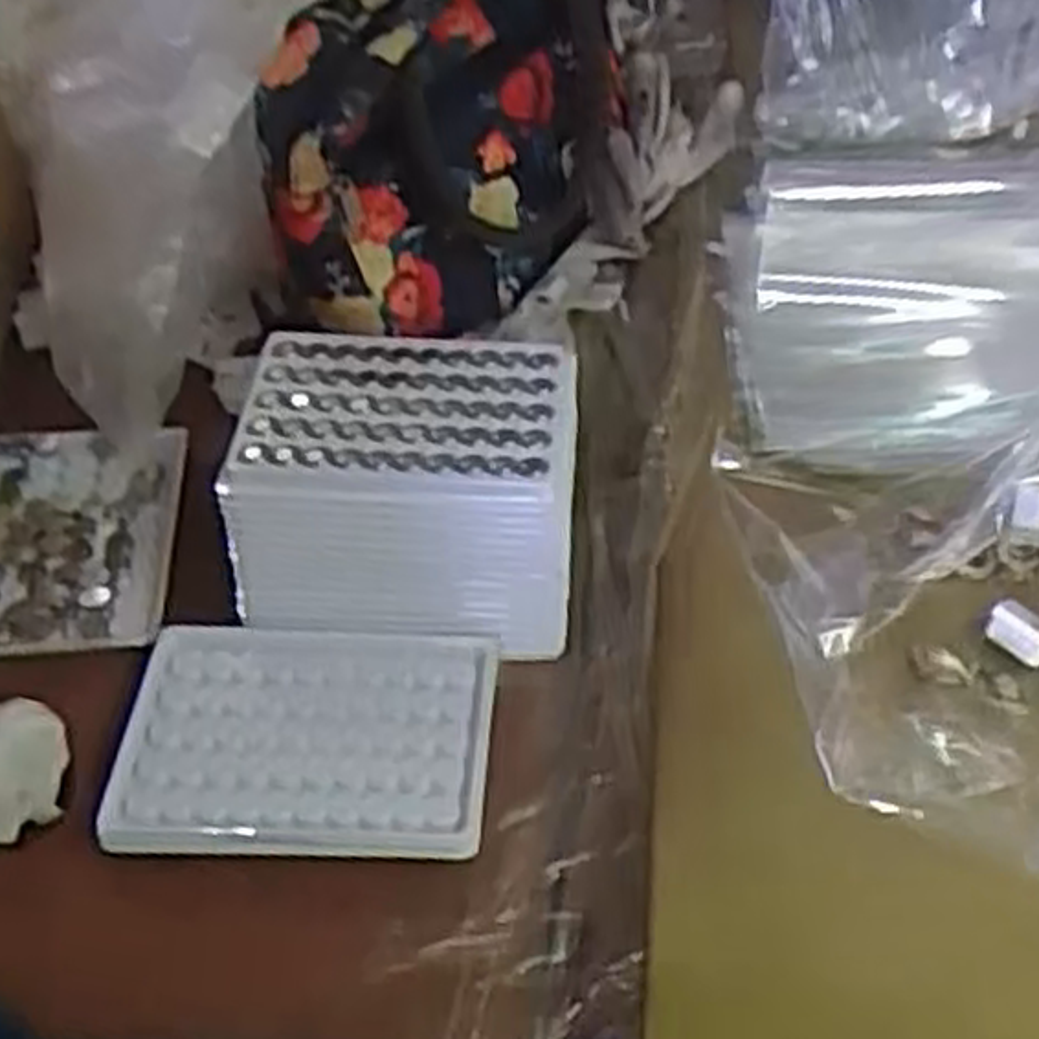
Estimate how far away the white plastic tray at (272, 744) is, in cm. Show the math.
Opposite edges: (120, 742), (489, 759)
Physical size: about 13.6 cm
Size in the image = sqrt((489 - 120)^2 + (759 - 742)^2) = 369 px
Focal length: about 1390 px
Depth = focal length * physical size / size in the image = 1390 * 13.6 / 369 = 51.2 cm
